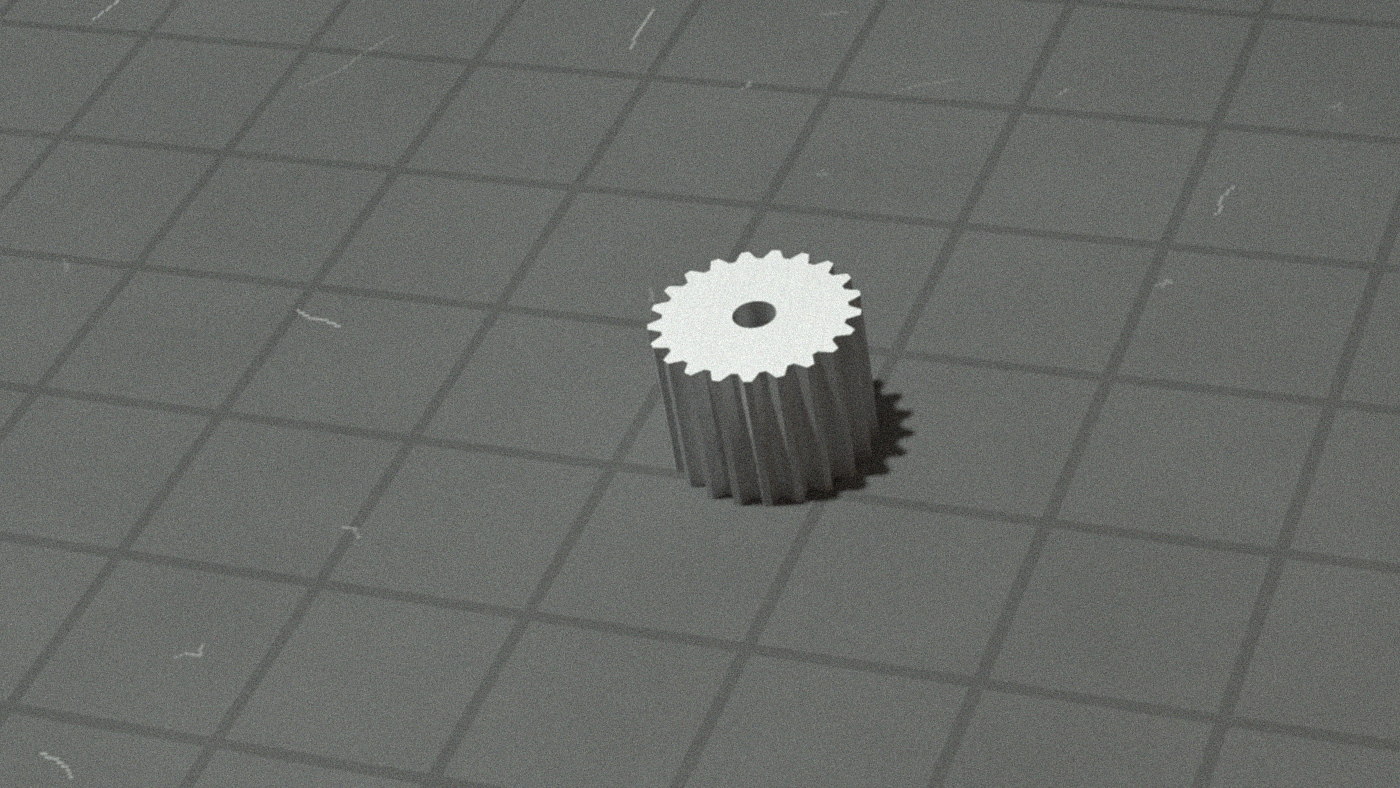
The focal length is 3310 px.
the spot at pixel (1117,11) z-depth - 52.6 centimeters
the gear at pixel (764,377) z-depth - 43.1 centimeters
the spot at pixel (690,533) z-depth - 44.0 centimeters
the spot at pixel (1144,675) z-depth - 40.7 centimeters
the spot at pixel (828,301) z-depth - 44.0 centimeters
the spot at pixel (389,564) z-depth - 44.4 centimeters
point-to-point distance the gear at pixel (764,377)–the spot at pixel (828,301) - 1.6 centimeters
